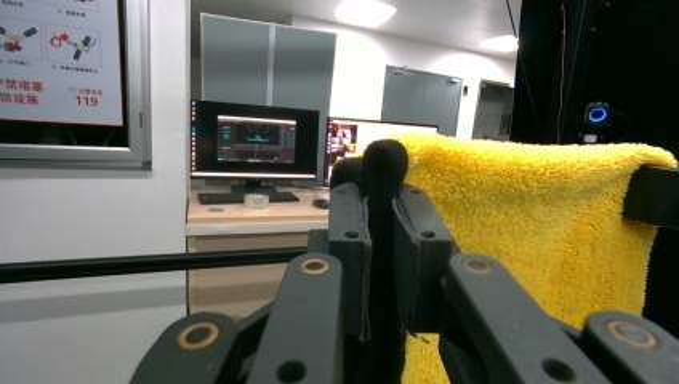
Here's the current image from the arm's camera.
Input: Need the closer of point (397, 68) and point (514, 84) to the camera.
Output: Point (514, 84).
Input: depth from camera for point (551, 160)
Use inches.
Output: 5.7 inches.
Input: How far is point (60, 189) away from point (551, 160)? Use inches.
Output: 51.3 inches.
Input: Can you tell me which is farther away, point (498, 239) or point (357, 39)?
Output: Point (357, 39).
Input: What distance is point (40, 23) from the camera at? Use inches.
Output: 37.3 inches.
